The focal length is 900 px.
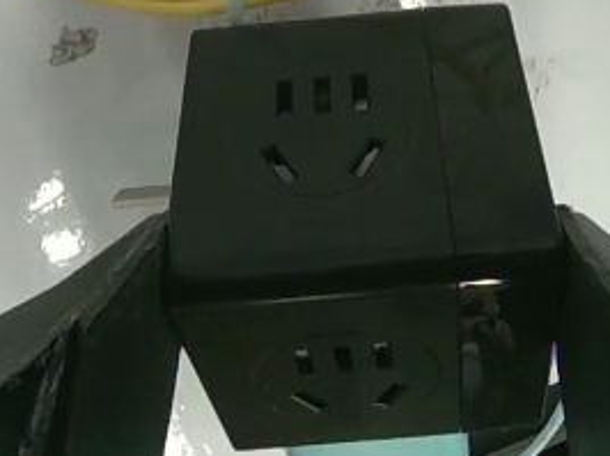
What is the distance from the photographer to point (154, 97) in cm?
19.6

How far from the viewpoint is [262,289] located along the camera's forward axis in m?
0.13

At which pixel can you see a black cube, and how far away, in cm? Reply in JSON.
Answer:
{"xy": [365, 237], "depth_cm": 13.1}

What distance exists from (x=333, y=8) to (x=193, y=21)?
0.03 meters

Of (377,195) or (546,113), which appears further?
(546,113)

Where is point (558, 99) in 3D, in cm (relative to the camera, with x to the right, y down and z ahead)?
(6.3, -3.2, 21.9)

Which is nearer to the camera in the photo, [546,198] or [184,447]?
[546,198]

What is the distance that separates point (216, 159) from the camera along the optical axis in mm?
143

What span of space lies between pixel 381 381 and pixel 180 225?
0.04 meters

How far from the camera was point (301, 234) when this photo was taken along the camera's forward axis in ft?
0.43

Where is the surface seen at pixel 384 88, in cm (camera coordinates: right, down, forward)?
(1.3, -2.3, 14.7)

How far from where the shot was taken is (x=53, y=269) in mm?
210

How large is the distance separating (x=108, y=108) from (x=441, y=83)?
0.08 meters

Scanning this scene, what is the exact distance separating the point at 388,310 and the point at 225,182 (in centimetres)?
3.2

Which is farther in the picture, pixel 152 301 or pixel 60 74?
pixel 60 74

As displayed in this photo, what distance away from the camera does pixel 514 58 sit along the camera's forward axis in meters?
0.15

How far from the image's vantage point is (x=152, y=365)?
12.9 centimetres

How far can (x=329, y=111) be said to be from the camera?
0.478 feet
